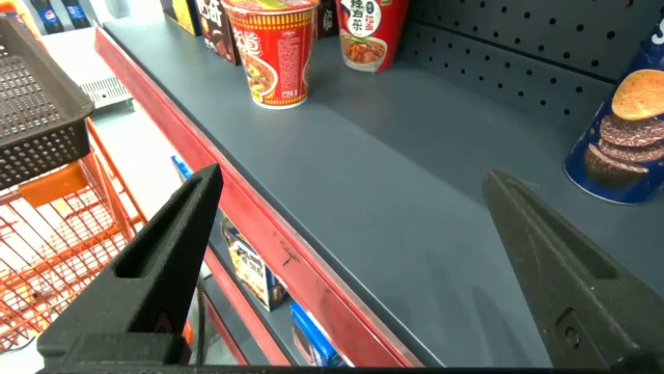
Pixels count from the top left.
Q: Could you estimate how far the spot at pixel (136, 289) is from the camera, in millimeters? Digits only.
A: 74
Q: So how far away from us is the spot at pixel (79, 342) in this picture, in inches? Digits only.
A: 2.5
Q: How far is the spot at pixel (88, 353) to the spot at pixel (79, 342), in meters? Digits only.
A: 0.004
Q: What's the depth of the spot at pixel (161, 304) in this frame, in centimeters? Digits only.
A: 7.9
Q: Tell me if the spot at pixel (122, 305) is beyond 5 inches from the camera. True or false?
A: False
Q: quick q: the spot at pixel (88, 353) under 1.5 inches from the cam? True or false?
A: False
